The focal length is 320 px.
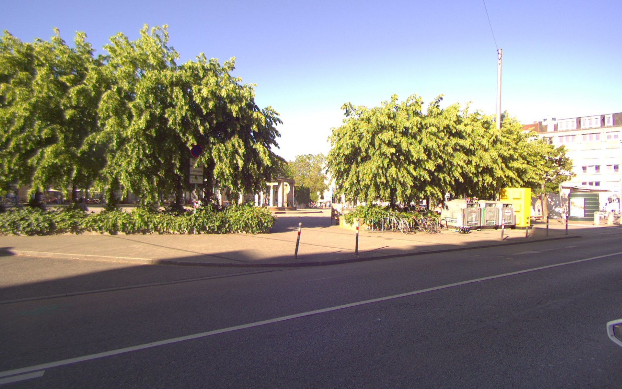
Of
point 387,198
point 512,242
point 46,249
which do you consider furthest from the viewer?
point 387,198

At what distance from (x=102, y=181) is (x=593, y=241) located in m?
19.4

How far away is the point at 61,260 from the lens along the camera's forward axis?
7.91 m

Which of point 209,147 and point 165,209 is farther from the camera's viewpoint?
point 165,209

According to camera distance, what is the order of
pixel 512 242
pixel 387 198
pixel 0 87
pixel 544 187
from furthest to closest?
1. pixel 544 187
2. pixel 387 198
3. pixel 512 242
4. pixel 0 87

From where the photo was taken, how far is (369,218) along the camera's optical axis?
15.9 m

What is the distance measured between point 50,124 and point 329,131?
11767 millimetres

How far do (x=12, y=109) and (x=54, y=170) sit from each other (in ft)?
8.09

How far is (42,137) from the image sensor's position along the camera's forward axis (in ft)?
39.1

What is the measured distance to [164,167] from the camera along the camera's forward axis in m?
13.2

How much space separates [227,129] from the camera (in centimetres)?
1343

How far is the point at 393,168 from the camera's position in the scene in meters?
15.1

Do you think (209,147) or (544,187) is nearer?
(209,147)

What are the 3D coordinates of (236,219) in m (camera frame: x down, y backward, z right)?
(0.95, -13.82, -3.31)

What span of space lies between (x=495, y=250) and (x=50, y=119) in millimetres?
16474

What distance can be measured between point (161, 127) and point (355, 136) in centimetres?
916

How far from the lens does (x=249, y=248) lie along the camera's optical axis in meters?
9.82

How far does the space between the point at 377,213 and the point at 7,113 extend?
1505cm

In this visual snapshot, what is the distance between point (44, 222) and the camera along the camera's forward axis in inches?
469

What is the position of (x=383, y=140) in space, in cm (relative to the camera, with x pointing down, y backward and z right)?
(-269, -1593, 350)

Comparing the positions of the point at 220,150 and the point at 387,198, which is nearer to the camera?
the point at 220,150

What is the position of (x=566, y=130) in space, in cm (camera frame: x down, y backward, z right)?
(-1333, -6683, 5292)

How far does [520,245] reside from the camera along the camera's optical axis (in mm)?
12004
